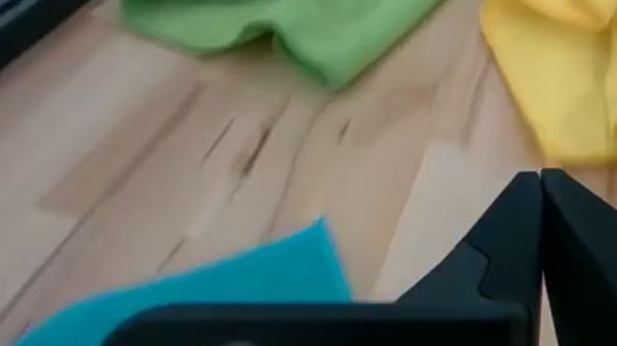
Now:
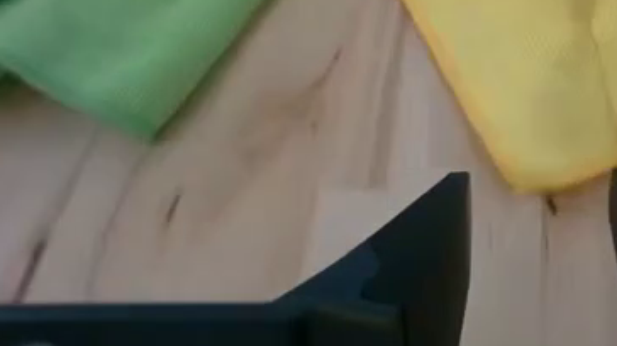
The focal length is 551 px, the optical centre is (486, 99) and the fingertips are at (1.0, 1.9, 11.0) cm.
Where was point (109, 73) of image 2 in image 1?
[324, 51]
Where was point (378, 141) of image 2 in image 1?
[467, 122]
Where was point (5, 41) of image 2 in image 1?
[280, 16]
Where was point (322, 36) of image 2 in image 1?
[439, 59]
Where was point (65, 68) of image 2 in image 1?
[305, 40]
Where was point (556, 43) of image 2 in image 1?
[582, 92]
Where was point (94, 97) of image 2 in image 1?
[316, 61]
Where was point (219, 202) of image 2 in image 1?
[370, 135]
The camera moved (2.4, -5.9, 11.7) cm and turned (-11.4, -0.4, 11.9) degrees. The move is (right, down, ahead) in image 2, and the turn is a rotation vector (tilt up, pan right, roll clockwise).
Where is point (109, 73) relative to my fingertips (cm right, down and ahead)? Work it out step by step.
Match in image 1: (324, 51)
Lens distortion: small
Without the rotation = (324, 51) rotated by (11.4, 0.4, -11.9) degrees = (305, -26)
Parallax in x = 305 - 109 = 196 px
Pixels from centre = 305 - 486 = -181 px
Depth = (focal length × move right - pixels from centre × move ahead) / parallax = (551 × 2.4 - (-181) × 11.7) / 196 = (1322.4 - (-2117.7)) / 196 = 3440.1 / 196 = 17.6 cm
Right of the camera ≈ -12.2 cm
Down from the camera ≈ -0.8 cm
Offset = (right, down, depth) - fingertips = (-12.2, -0.8, 17.6) - (1.0, 1.9, 11.0) = (-13.2, -2.7, 6.6) cm
Is that point where the fingertips would close? no
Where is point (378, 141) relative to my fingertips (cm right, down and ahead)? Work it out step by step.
Match in image 1: (467, 122)
Lens distortion: small
Without the rotation = (467, 122) rotated by (11.4, 0.4, -11.9) degrees = (464, 16)
Parallax in y = 16 - 141 = -125 px
Pixels from centre = 16 - 99 = -83 px
Depth = (focal length × move down - pixels from centre × move ahead) / parallax = (551 × (-5.9) - (-83) × 11.7) / (-125) = (-3250.9 - (-971.1)) / (-125) = -2279.8 / (-125) = 18.2 cm
Right of the camera = (x - centre x) × depth / focal length = (378 - 486) × 18.2 / 551 = -3.6 cm
Down from the camera = (y - centre y) × depth / focal length = (141 - 99) × 18.2 / 551 = 1.4 cm
Offset = (right, down, depth) - fingertips = (-3.6, 1.4, 18.2) - (1.0, 1.9, 11.0) = (-4.6, -0.5, 7.2) cm
Is that point where the fingertips would close? no
